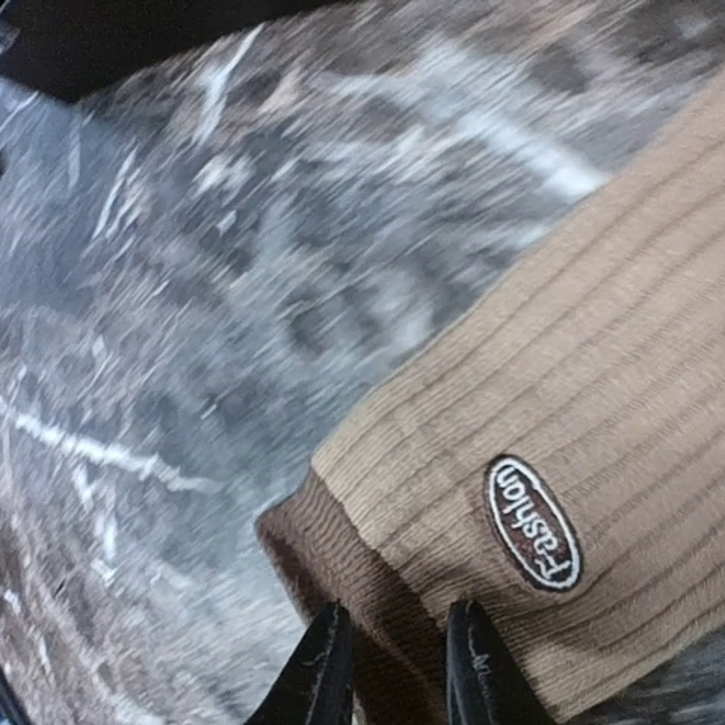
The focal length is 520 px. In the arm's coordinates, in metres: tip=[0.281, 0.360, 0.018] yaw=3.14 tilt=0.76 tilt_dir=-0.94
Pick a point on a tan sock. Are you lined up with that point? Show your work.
Tan sock: pixel (626, 449)
Where the gripper would land if lowered straight down: (400, 626)
Gap right in the picture ≈ 0.043 m
Gap up in the picture ≈ 0.035 m
Picture right, in the arm's axes = (cos(yaw), sin(yaw)) = (cos(3.14), sin(3.14)) = (-1.000, 0.002)
Picture up, in the arm's axes = (-sin(yaw), cos(yaw)) = (-0.002, -1.000)
Move = gap right * picture right + gap up * picture up = 0.043 * (-1.000, 0.002) + 0.035 * (-0.002, -1.000) = (-0.043, -0.035) m
Target = tip + move = (0.281, 0.360) + (-0.043, -0.035) = (0.238, 0.325) m
Distance to move = sqrt((-0.043)^2 + (-0.035)^2) = 0.055 m
Lined up (within 0.02 m)? 0.055 >= 0.02, so no
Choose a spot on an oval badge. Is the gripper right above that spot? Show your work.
Oval badge: pixel (535, 532)
Where the gripper would land if lowered straight down: (400, 626)
Gap right in the picture ≈ 0.026 m
Gap up in the picture ≈ 0.021 m
Picture right, in the arm's axes = (cos(yaw), sin(yaw)) = (cos(3.14), sin(3.14)) = (-1.000, 0.002)
Picture up, in the arm's axes = (-sin(yaw), cos(yaw)) = (-0.002, -1.000)
Move = gap right * picture right + gap up * picture up = 0.026 * (-1.000, 0.002) + 0.021 * (-0.002, -1.000) = (-0.026, -0.021) m
Target = tip + move = (0.281, 0.360) + (-0.026, -0.021) = (0.255, 0.339) m
Distance to move = sqrt((-0.026)^2 + (-0.021)^2) = 0.033 m
Lined up (within 0.02 m)? 0.033 >= 0.02, so no
